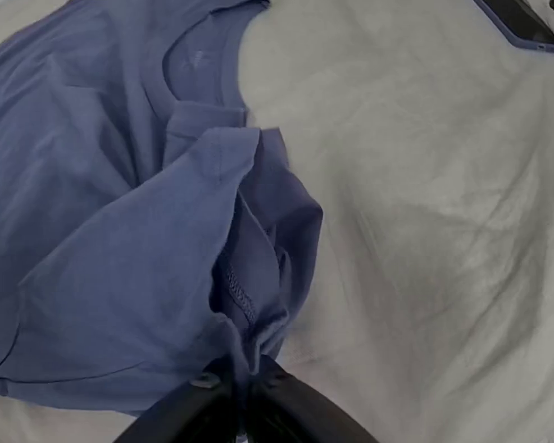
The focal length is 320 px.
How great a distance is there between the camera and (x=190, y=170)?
0.13 metres

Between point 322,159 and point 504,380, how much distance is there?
14.9 centimetres

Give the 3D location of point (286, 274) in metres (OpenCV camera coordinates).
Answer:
(0.005, 0.024, 0.144)

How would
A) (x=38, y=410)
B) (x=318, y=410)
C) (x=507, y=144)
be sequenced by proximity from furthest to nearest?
(x=507, y=144)
(x=38, y=410)
(x=318, y=410)

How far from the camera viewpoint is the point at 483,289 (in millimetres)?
134

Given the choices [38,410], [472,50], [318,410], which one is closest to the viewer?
[318,410]

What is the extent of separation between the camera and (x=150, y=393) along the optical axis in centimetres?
13.1

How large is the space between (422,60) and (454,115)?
5.8cm

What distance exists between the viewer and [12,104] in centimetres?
23.6

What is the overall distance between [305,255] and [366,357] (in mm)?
55

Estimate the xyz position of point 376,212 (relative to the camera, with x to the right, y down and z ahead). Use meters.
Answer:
(0.051, -0.005, 0.158)

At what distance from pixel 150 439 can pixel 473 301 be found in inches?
5.68

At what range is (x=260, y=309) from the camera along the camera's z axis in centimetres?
12.6

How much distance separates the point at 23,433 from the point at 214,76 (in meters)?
0.27

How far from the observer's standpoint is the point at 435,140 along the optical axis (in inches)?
6.80

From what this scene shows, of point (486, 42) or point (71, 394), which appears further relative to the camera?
point (486, 42)

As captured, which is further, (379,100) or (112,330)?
(379,100)

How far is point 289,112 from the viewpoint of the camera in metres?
0.19

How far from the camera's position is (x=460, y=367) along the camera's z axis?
12.1 centimetres

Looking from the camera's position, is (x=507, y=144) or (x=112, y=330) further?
(x=507, y=144)

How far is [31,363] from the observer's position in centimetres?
13.5

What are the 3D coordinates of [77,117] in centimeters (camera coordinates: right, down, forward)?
(-15.6, -8.4, 21.1)

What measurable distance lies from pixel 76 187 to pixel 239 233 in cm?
13.4
